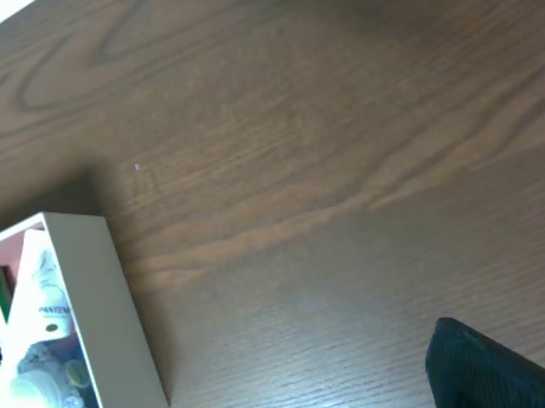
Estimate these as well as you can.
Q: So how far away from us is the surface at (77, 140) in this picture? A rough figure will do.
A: 44 cm from the camera.
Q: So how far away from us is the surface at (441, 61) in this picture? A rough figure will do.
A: 37 cm from the camera.
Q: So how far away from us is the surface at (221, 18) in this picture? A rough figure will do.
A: 41 cm from the camera.
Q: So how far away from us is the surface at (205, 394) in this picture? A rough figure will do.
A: 39 cm from the camera.
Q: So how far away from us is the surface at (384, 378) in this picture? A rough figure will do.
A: 37 cm from the camera.
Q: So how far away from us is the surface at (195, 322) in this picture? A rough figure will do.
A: 40 cm from the camera.
